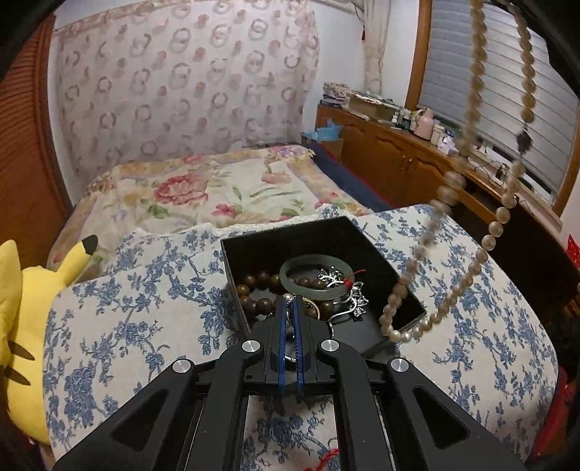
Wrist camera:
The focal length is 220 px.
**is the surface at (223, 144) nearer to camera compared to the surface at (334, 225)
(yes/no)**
No.

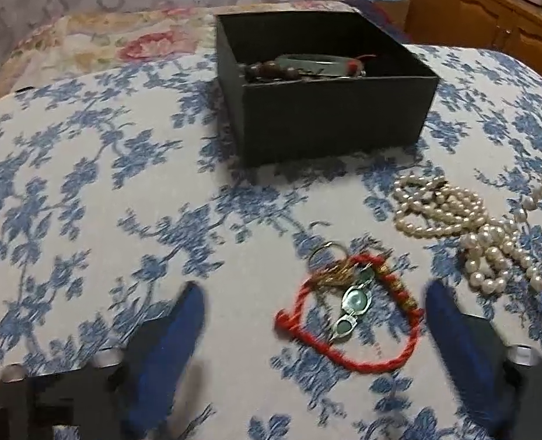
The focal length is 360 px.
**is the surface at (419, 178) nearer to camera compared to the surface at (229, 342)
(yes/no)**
No.

